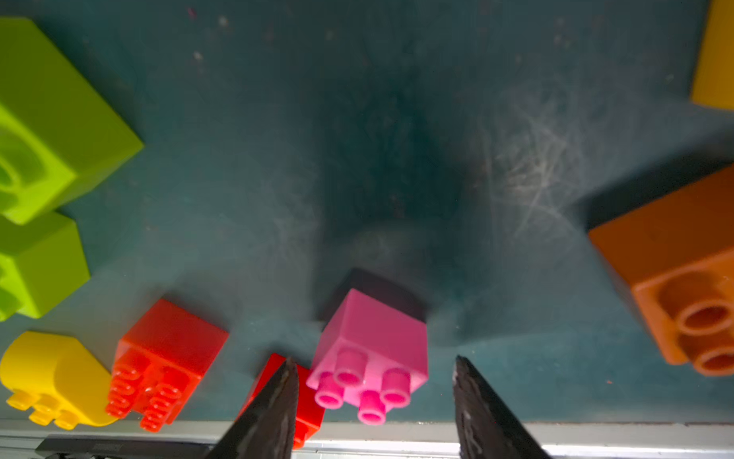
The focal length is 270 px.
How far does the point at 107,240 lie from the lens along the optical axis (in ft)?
0.33

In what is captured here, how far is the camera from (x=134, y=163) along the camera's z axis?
7.9 centimetres

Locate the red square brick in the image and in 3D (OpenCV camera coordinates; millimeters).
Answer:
(309, 421), at (-24, 74, 112)

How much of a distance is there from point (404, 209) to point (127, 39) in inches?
3.02

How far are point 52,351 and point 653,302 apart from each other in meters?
0.24

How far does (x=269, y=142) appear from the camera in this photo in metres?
0.07

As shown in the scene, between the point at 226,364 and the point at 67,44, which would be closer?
the point at 67,44

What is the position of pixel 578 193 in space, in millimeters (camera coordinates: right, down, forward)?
(53, -8, 67)

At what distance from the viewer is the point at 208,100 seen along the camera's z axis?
0.216 ft

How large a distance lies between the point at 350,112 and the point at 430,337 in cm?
8.2

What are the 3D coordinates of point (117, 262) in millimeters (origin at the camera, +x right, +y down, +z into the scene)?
(-99, 12, 105)

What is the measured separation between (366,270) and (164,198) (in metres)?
0.07

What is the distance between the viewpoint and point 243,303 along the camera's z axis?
0.11m

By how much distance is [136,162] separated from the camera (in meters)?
0.08

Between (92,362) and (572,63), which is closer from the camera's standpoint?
(572,63)

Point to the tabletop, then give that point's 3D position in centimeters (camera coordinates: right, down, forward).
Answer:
(394, 113), at (0.6, -2.5, 6.2)

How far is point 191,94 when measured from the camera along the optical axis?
0.216 ft

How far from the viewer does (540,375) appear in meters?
0.11

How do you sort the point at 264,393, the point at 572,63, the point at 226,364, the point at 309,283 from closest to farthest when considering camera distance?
the point at 572,63 < the point at 264,393 < the point at 309,283 < the point at 226,364

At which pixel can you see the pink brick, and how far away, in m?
(369, 344), 0.080 m
